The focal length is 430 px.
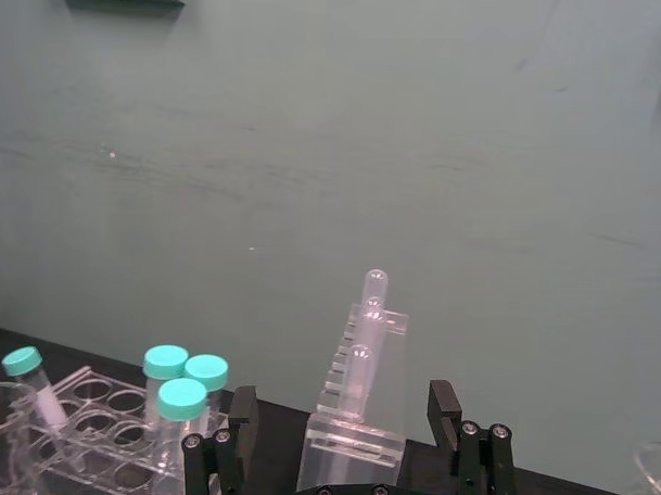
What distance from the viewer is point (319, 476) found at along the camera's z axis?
0.668 ft

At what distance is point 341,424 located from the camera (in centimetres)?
19.6

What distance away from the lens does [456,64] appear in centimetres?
69.3

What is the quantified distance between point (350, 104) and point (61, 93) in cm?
59.3

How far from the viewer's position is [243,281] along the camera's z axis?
881 mm

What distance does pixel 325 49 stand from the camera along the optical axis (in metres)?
0.73

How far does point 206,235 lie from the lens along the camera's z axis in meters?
0.87

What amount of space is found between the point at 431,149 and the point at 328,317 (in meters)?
0.38

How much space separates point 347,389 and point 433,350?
26.68 inches

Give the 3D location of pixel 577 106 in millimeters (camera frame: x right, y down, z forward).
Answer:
(389, -221, 673)

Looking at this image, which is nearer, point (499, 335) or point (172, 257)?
point (499, 335)

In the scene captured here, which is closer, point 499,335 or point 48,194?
point 499,335

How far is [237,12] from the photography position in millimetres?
745

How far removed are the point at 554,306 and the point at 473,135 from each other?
13.32 inches

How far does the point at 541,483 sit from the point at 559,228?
0.43 metres

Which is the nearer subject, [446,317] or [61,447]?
[61,447]

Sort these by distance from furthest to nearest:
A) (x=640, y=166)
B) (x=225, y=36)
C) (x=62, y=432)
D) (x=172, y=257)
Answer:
1. (x=172, y=257)
2. (x=225, y=36)
3. (x=640, y=166)
4. (x=62, y=432)

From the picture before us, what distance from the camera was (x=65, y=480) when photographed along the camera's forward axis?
0.35 metres

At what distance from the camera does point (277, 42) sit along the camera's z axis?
74.3 cm

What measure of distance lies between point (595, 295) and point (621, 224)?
5.12 inches

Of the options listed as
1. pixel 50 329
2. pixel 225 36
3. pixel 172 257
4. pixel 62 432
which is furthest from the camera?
pixel 50 329

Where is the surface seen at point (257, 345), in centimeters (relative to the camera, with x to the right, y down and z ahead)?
(-15.7, 21.2, 91.6)

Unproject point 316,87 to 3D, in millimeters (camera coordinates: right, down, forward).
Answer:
(-25, -280, 748)
